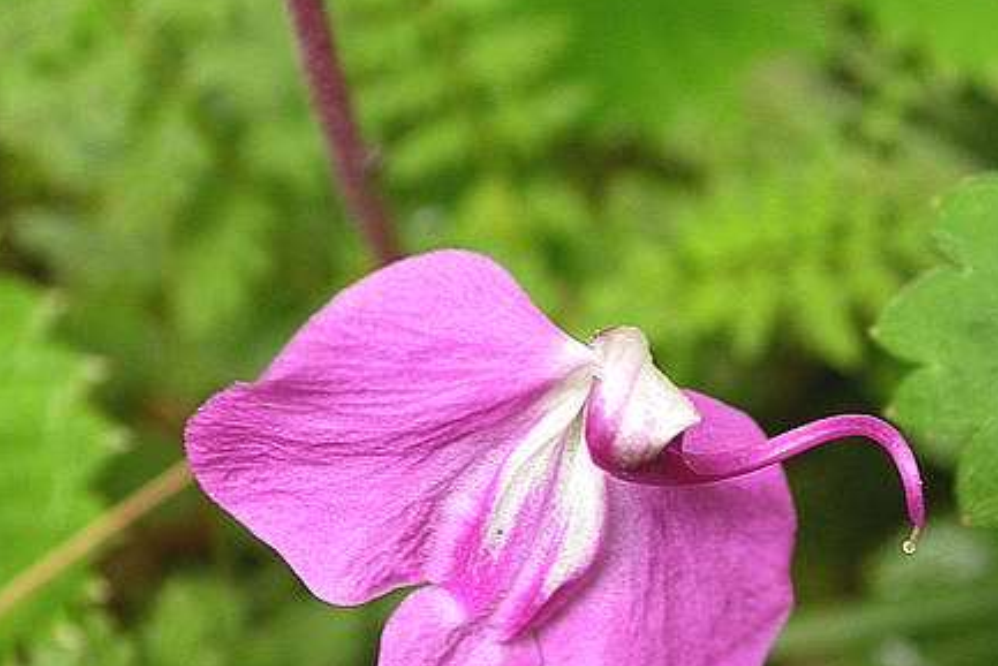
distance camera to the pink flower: 3.2 inches
